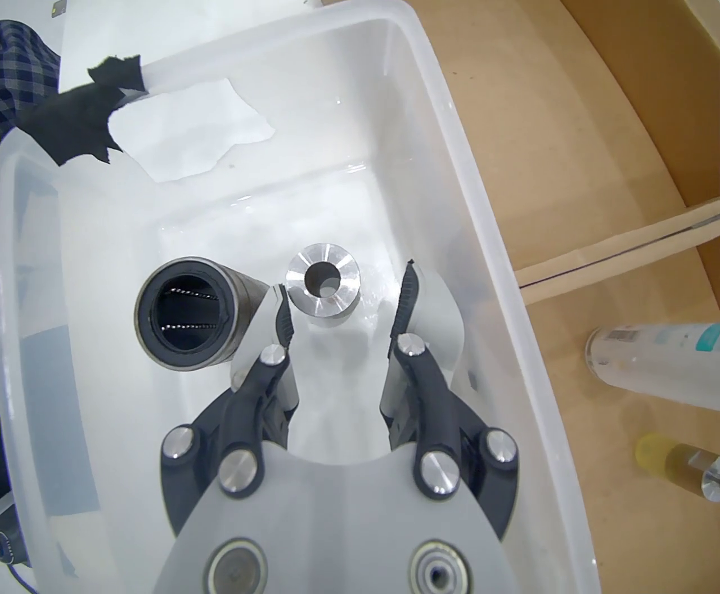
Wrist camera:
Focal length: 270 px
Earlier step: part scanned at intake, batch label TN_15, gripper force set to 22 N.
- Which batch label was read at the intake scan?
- The batch label read at intake was TN_15.
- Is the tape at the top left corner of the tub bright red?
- No, it's black.
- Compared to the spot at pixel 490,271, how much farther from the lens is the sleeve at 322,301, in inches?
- 1.9 inches.
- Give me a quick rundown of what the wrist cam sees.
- The open gripper is over a translucent white plastic tub containing a shiny silver ring-shaped part and a larger metal cylinder with a black-lined bore. Black tape and a torn white patch are on the tub's upper left side. To the right is brown cardboard with a clear bottle and a yellowish cylindrical item lying on it.
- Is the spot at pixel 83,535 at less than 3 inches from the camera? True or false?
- False.
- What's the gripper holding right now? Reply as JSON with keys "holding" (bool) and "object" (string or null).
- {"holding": false, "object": null}
